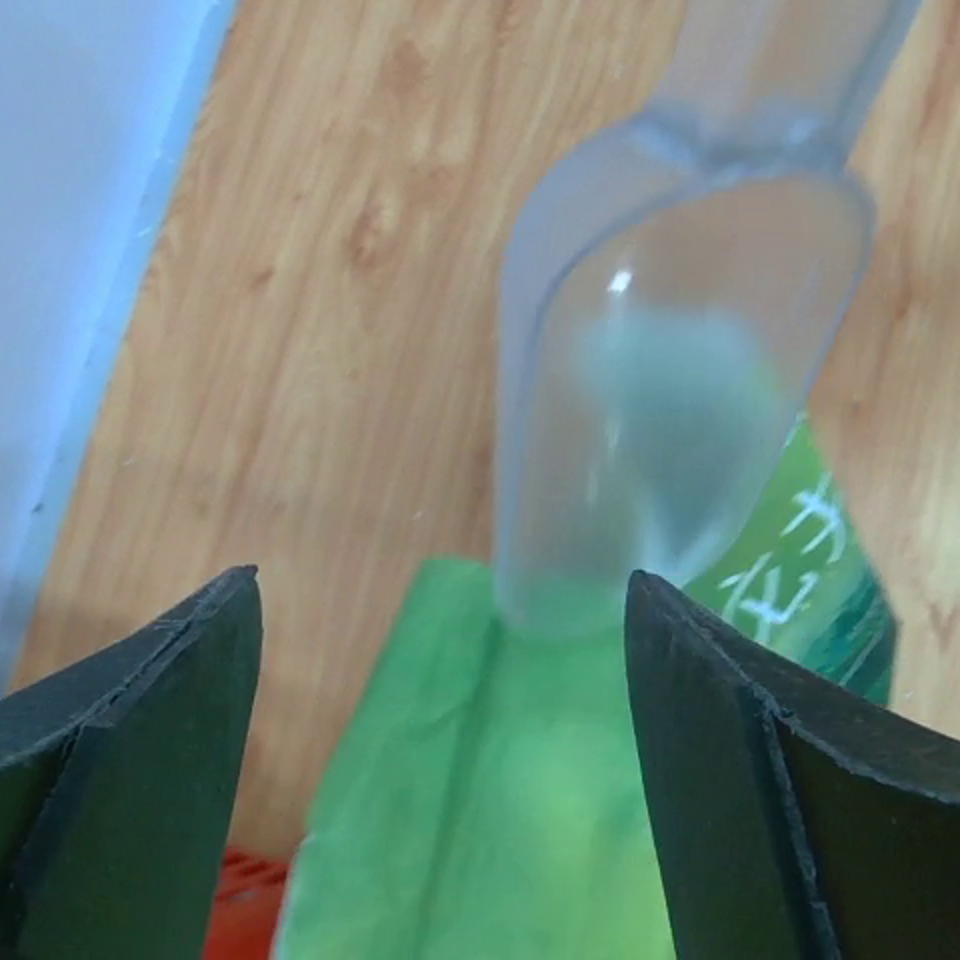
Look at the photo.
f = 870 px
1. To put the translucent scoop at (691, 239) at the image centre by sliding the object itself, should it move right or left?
left
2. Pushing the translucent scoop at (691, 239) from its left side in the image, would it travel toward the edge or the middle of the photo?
the edge
